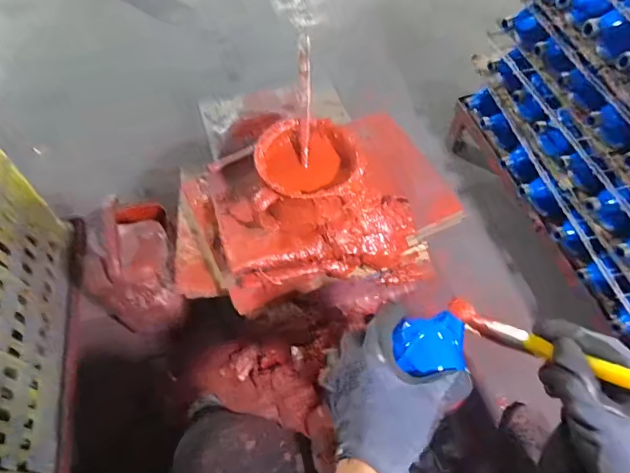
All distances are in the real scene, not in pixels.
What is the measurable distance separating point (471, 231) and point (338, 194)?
1.874 feet

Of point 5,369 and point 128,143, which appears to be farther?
point 128,143

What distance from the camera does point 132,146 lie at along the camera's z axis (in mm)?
1425

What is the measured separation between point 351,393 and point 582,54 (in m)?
0.730

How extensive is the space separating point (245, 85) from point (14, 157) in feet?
2.239

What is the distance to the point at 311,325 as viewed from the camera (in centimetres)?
91.6

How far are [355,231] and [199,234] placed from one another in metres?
0.284

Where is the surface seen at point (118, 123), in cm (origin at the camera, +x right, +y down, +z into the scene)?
(-62.8, -36.1, 137.9)

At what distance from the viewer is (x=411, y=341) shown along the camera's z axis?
0.406 m

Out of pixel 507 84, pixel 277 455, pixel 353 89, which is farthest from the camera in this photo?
pixel 353 89

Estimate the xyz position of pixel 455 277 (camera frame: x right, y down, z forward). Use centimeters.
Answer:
(32.3, 9.4, 99.5)

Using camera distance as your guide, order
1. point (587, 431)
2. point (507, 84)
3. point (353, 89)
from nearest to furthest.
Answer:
point (587, 431) → point (507, 84) → point (353, 89)

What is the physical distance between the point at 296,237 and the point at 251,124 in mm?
562

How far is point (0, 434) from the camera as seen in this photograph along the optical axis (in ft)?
2.021

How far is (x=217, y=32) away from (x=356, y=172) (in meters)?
1.304

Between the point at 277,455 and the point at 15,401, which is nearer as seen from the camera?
the point at 277,455

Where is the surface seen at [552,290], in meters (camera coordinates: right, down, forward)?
(0.658, 0.151, 1.195)

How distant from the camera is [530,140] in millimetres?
890

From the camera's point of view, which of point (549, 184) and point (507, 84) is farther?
point (507, 84)

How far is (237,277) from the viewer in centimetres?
61.8

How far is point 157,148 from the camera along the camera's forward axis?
1.498m

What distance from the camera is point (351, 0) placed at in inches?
80.50

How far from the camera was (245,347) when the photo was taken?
91.2 centimetres
